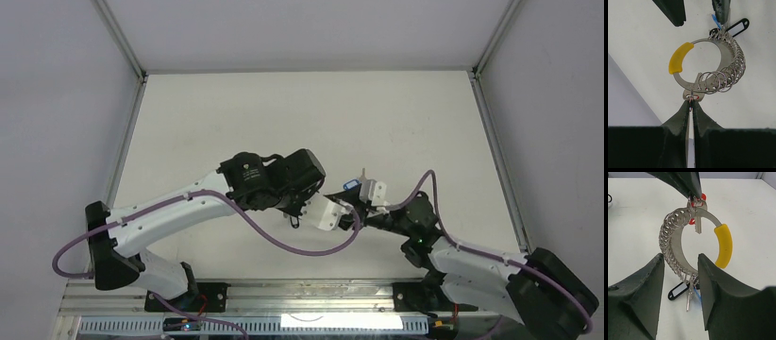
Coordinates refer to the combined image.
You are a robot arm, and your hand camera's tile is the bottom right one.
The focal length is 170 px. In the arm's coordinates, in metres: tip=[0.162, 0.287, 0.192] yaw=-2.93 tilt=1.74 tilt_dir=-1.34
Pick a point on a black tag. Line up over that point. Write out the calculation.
Black tag: pixel (678, 292)
Going straight down, the gripper lands at: (670, 333)
Error right in the picture: about 0.010 m
Error up in the picture: about 0.069 m
Picture right, in the arm's axes = (cos(yaw), sin(yaw)) = (cos(-2.93), sin(-2.93)) = (-0.978, -0.210)
Picture up, in the arm's axes = (-sin(yaw), cos(yaw)) = (0.210, -0.978)
Move = error right * picture right + error up * picture up = 0.010 * (-0.978, -0.210) + 0.069 * (0.210, -0.978) = (0.005, -0.070) m
Goal = tip + move = (0.162, 0.287) + (0.005, -0.070) = (0.167, 0.217) m
Distance to move = sqrt(0.005^2 + (-0.070)^2) = 0.070 m
Lined up before the move (within 0.02 m)? 0.070 >= 0.02, so no
